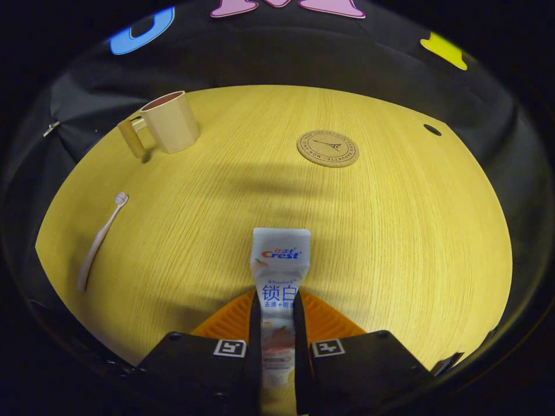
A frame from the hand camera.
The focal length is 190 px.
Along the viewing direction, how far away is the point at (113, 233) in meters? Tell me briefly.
From where the picture was taken, the point at (113, 233) is about 0.178 m away.
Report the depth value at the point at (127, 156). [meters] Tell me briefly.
The point at (127, 156) lies at roughly 0.287 m from the camera.
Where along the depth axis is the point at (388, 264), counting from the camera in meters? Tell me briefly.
Looking through the camera, the point at (388, 264) is about 0.154 m away.
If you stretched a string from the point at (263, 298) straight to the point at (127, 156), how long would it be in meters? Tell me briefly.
The real-world distance between the point at (263, 298) and the point at (127, 156) is approximately 0.407 m.
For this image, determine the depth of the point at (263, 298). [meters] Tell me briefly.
In this image, the depth of the point at (263, 298) is roughly 0.118 m.
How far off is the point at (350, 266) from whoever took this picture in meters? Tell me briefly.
The point at (350, 266) sits 0.157 m from the camera.
